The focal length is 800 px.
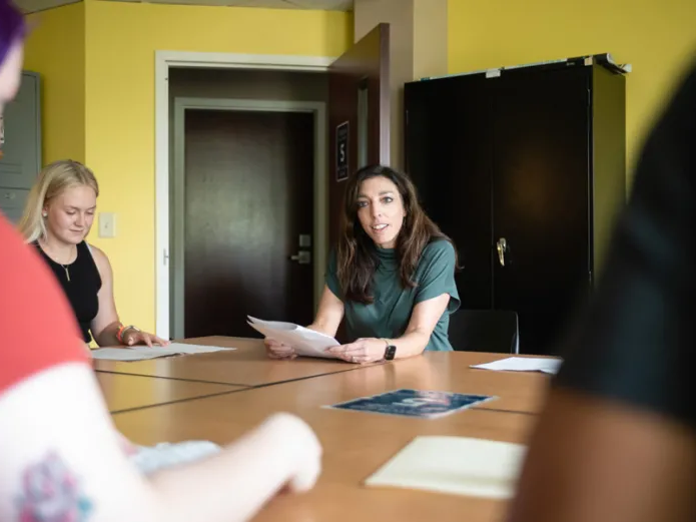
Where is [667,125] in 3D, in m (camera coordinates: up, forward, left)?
(0.04, 0.24, -0.10)

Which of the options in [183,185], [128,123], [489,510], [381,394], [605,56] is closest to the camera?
[489,510]

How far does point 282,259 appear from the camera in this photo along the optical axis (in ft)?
20.3

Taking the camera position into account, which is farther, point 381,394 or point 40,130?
point 40,130

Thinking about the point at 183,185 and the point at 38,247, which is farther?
the point at 183,185

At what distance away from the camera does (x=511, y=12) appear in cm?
446

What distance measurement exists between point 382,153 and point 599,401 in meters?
3.92

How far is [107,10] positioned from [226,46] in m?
0.73

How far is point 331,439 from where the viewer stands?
3.78 feet

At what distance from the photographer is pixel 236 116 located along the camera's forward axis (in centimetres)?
617

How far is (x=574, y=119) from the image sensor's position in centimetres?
384

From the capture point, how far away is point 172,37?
4838mm

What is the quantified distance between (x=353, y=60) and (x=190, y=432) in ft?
11.7

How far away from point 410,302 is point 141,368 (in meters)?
0.99

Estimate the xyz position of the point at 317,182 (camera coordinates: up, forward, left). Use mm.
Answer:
(597, 6110, 230)

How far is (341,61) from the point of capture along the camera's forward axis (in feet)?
15.4

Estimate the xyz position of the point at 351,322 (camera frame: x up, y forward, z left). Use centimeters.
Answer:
(-21, 277, -1)

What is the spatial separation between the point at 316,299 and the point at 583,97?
2.80 metres

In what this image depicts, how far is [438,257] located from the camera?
104 inches

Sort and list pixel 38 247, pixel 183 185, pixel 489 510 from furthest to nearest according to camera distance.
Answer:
pixel 183 185 → pixel 38 247 → pixel 489 510

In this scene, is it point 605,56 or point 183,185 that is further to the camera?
point 183,185

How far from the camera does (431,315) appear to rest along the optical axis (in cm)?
250

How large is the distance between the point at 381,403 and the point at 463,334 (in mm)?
1472
